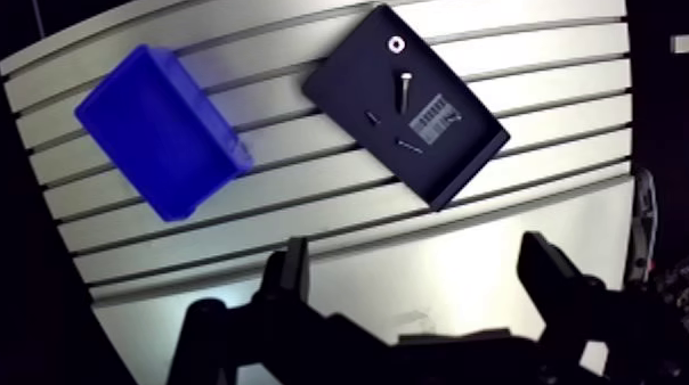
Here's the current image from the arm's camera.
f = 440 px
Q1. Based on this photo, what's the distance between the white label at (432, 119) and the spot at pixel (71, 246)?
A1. 49 cm.

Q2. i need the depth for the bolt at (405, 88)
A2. 45 cm.

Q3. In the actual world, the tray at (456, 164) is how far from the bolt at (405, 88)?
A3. 11 cm.

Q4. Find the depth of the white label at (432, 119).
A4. 48 cm.

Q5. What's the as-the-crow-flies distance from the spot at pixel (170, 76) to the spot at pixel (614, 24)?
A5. 53 cm.

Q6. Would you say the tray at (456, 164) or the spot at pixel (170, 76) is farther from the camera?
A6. The tray at (456, 164).

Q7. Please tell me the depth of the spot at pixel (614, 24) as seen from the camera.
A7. 46 cm.

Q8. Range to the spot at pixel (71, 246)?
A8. 50 cm.

